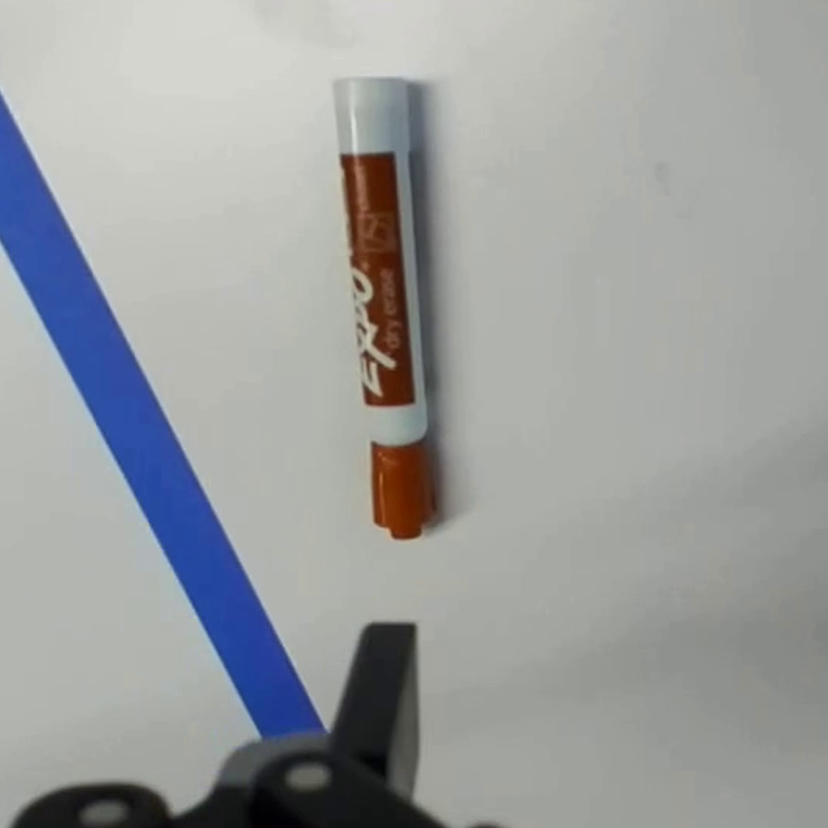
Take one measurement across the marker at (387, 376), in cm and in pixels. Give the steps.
Physical size ~ 12.0 cm
Endpoints: (371, 79), (397, 538)
Apparent size = sqrt((397 - 371)**2 + (538 - 79)**2) = 460 px
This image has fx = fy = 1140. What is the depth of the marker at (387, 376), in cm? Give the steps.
Distance = focal length * physical size / apparent size = 1140 * 12.0 / 460 = 29.7 cm
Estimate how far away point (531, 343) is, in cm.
30.2
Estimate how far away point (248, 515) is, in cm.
34.4
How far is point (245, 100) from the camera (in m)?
0.296
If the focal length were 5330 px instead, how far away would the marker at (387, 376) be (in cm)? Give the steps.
Distance = focal length * physical size / apparent size = 5330 * 12.0 / 460 = 139.0 cm
